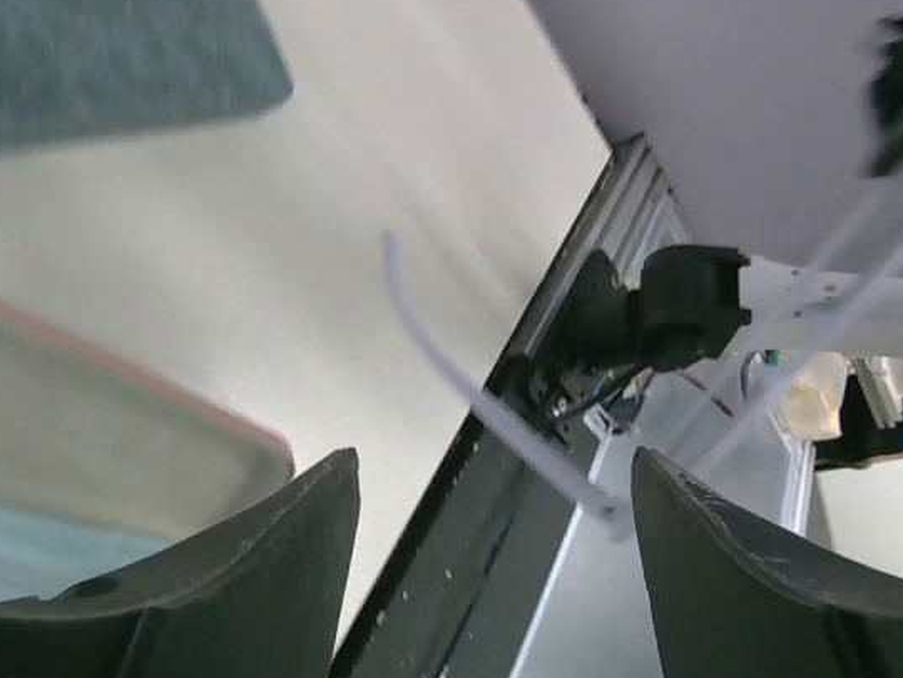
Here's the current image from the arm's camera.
Query: Depth estimate for the light blue cloth located at [19, 553], please.
[1] 242 millimeters [2] 161 millimeters
Result: [1]
Query: For alignment with the light blue cloth located at [19, 553], would you move the gripper left or right?
[1] left [2] right
Result: [1]
